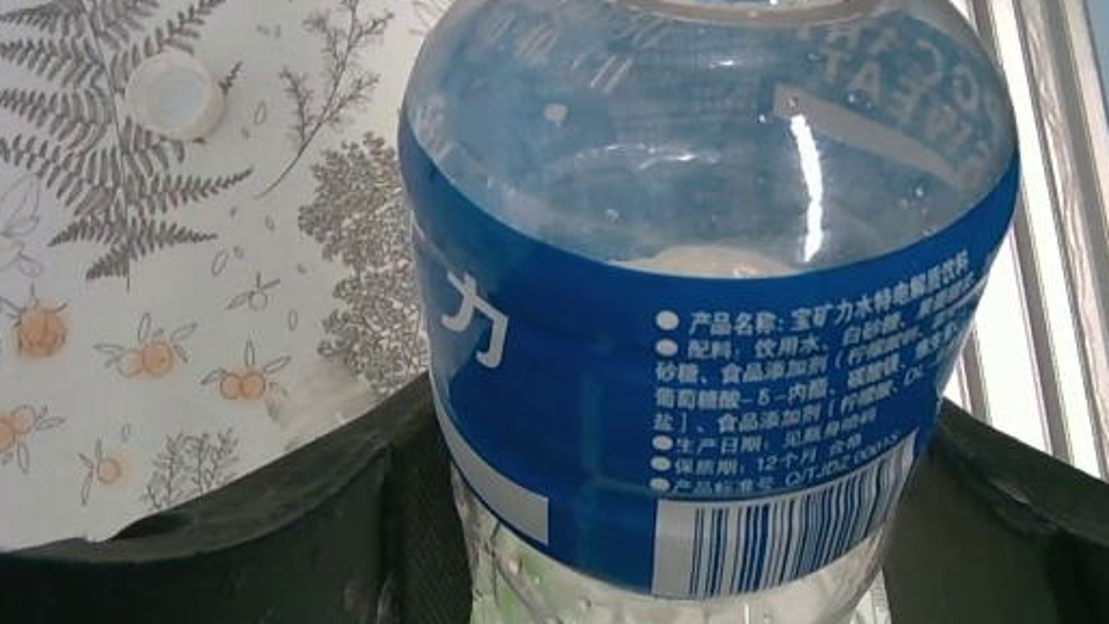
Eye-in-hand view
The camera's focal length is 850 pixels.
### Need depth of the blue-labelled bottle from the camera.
2.7 inches

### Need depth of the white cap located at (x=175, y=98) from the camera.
12.6 inches

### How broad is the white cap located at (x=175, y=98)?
1.5 inches

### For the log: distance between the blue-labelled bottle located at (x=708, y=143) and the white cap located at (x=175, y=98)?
12.7 inches

